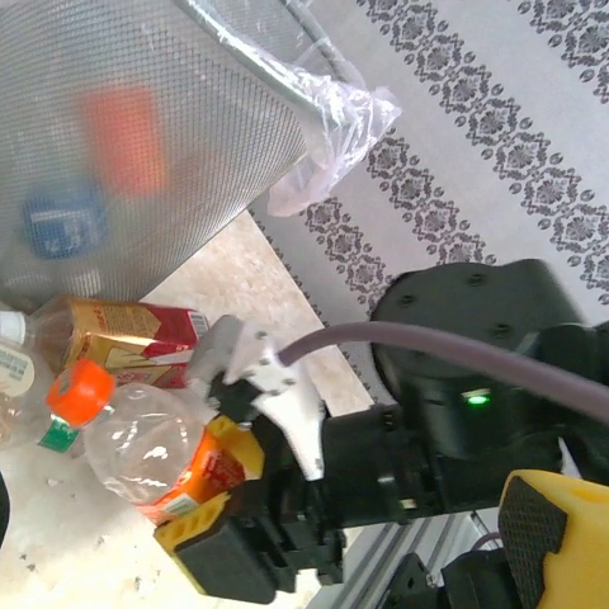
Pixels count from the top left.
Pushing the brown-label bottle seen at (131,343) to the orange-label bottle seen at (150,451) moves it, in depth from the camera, closer
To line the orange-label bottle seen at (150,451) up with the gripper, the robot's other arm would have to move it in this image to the right.
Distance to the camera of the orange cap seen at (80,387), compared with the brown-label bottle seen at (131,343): closer.
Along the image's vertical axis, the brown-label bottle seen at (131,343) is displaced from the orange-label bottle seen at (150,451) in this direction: up.
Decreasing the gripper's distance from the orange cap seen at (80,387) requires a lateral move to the left.
